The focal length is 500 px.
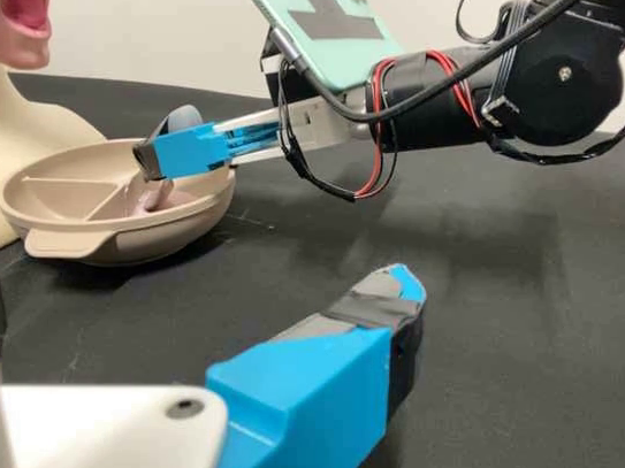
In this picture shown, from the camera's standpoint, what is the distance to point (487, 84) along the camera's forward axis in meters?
0.28

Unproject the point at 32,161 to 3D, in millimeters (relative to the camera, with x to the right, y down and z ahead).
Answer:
(-242, -63, 451)

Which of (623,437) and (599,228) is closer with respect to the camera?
(623,437)

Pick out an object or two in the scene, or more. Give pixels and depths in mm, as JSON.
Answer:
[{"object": "spoon", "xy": [150, 194], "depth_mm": 448}]

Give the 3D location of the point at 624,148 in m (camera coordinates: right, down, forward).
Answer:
(0.350, -0.096, 0.554)

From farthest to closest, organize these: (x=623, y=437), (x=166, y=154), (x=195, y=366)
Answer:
(x=166, y=154), (x=195, y=366), (x=623, y=437)

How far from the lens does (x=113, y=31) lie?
0.78m

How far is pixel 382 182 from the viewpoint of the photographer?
49.2cm

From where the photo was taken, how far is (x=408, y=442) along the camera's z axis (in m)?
0.26

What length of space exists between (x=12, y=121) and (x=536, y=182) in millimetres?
491

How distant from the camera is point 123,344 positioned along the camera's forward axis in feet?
1.06

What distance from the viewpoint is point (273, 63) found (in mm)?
327

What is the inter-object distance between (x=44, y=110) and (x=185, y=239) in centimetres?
23.5

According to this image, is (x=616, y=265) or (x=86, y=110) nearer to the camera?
(x=616, y=265)

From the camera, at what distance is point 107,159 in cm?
49.1

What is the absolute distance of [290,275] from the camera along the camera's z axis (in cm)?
37.8

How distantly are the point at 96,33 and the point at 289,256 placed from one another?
0.60 meters

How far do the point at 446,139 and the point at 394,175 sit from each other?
203mm
